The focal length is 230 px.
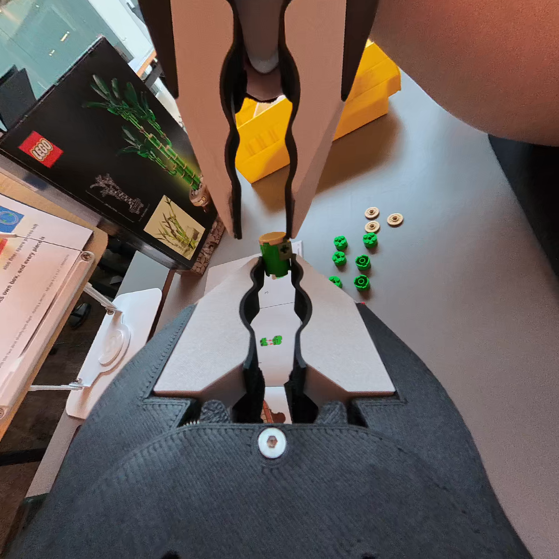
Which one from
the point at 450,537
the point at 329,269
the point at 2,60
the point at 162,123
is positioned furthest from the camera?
the point at 2,60

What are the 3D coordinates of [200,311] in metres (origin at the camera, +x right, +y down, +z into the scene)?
(-0.031, 0.013, 0.091)

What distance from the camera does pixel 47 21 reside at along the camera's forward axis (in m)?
3.592

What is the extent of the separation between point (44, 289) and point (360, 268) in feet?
1.283

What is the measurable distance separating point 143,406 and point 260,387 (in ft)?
0.715

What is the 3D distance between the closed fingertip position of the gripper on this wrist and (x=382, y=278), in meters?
0.160

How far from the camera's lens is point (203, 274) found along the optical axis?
1.358ft

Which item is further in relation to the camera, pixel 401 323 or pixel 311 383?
pixel 401 323

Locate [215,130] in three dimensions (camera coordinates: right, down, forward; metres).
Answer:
(-0.029, -0.066, 0.104)

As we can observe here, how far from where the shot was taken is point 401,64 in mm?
187

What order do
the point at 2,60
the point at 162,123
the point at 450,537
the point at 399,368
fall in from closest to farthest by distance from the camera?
the point at 450,537 < the point at 399,368 < the point at 162,123 < the point at 2,60

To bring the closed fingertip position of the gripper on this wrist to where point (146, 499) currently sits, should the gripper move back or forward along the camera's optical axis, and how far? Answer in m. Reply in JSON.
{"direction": "back", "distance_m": 0.110}

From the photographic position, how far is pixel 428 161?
0.305 m

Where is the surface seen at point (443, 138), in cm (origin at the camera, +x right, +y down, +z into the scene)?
(21.6, -18.5, 30.9)

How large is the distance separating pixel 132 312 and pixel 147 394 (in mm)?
467

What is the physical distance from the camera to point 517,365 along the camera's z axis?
182mm

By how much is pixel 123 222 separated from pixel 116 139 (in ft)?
0.335

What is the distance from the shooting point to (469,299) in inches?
8.49

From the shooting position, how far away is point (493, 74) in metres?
0.166

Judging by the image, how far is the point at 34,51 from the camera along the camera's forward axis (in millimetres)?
3432

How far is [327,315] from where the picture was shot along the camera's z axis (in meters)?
0.089

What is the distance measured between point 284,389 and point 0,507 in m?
2.475

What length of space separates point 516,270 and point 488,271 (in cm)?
1.9

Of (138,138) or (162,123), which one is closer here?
(138,138)

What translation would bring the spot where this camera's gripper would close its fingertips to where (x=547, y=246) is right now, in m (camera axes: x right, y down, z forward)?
(0.231, -0.014, 0.049)

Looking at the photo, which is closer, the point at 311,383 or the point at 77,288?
the point at 311,383

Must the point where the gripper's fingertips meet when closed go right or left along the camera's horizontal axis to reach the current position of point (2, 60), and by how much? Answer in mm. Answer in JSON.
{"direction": "left", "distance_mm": 3721}
